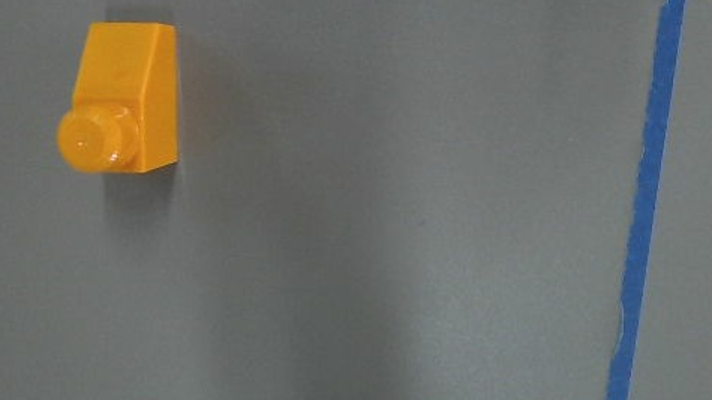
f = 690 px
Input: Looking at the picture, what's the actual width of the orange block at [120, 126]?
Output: ~4.5 cm
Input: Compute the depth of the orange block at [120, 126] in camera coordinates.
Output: ~27.7 cm
